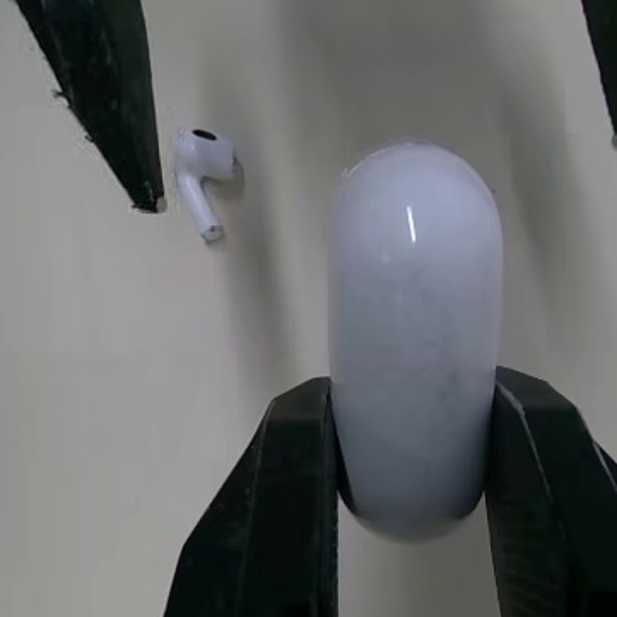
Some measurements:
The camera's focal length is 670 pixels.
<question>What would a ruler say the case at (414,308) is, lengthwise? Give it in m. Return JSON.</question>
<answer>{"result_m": 0.049}</answer>
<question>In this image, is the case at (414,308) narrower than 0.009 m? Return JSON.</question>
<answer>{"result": false}</answer>
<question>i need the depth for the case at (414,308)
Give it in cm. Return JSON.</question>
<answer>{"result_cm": 7.6}</answer>
